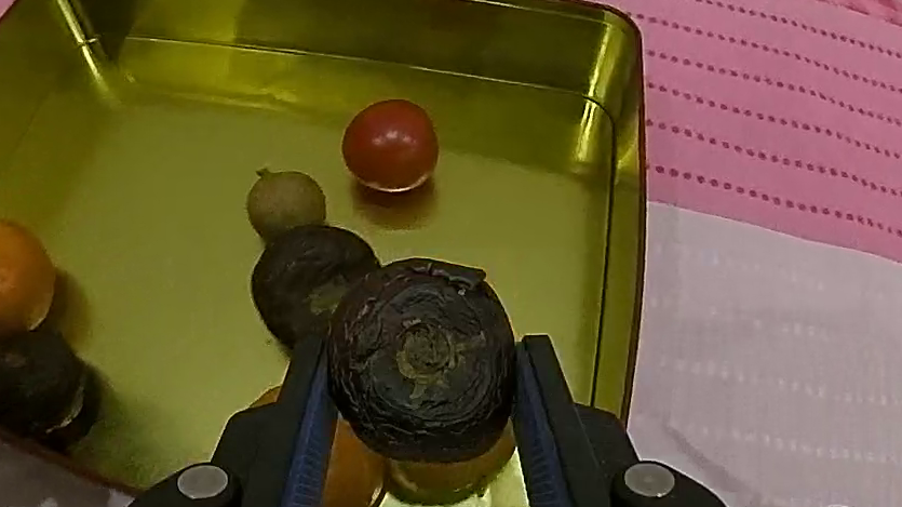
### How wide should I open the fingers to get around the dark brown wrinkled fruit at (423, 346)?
3.1 centimetres

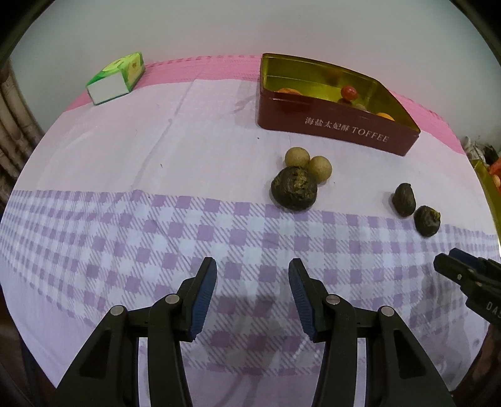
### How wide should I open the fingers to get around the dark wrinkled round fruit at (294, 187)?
3.8 centimetres

